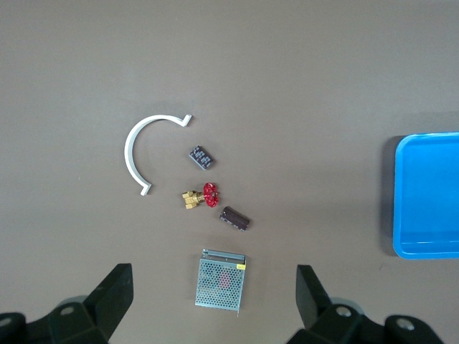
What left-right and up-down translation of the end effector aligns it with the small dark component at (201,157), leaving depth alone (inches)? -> 2.1 inches to the left; 2.5 inches up.
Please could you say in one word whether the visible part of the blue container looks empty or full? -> Empty
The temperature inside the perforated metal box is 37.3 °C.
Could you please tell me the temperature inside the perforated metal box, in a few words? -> It is 37.3 °C.
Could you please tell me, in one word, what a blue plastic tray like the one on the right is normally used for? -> Storage
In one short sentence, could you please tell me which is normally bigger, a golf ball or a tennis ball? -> A tennis ball is bigger than a golf ball.
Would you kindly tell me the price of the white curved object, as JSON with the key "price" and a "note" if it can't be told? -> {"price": null, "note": "Sorry, the price can't be told from the photo."}
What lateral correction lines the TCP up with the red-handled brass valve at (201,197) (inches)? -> 2.1 inches to the left.
